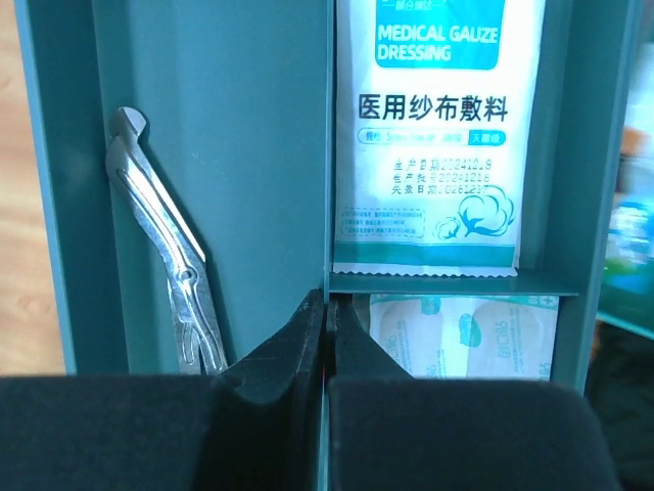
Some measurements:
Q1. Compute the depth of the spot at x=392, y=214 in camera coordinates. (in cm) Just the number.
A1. 13.6

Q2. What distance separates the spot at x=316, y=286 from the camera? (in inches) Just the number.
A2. 5.6

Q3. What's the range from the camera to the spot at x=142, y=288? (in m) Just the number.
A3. 0.147

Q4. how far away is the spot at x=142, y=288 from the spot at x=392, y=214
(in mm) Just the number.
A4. 85

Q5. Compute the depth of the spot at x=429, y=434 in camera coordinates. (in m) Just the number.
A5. 0.031

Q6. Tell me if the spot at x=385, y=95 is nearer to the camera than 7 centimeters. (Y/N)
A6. N

